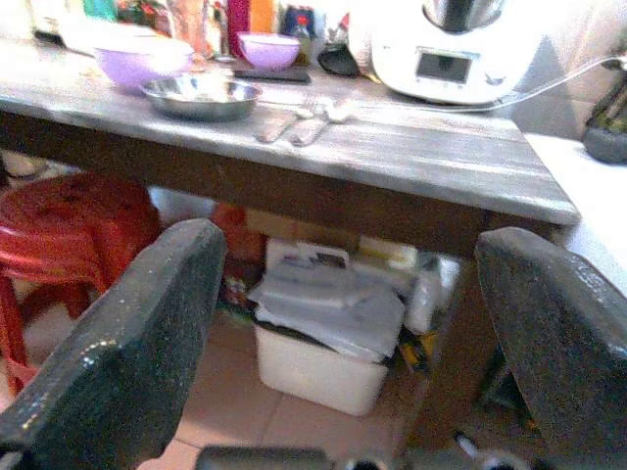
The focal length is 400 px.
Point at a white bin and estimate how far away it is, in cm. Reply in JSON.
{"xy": [318, 368], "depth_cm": 91.0}
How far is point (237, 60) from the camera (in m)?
0.979
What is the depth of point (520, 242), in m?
0.089
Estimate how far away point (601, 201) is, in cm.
40.8
